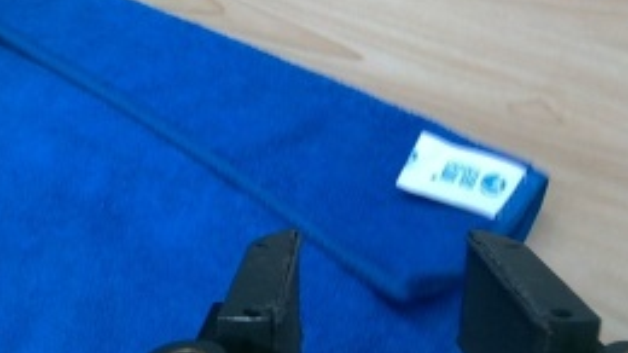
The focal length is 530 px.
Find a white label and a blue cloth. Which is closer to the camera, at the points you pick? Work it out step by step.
White label: at (457, 175), depth ≈ 16.5 cm
Blue cloth: at (73, 146), depth ≈ 20.4 cm
Comparison: 16.5 < 20.4
Answer: white label
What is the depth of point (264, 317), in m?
0.071
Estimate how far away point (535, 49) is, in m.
0.217
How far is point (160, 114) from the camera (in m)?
0.205
